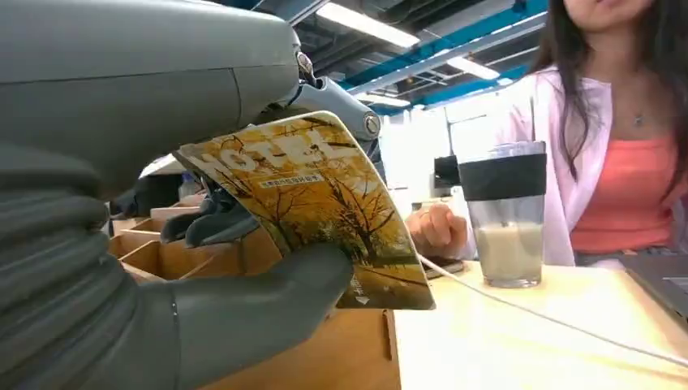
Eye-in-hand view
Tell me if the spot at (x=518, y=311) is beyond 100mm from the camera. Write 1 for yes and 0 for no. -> 1
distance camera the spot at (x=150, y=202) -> 908mm
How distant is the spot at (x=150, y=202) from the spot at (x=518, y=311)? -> 906mm
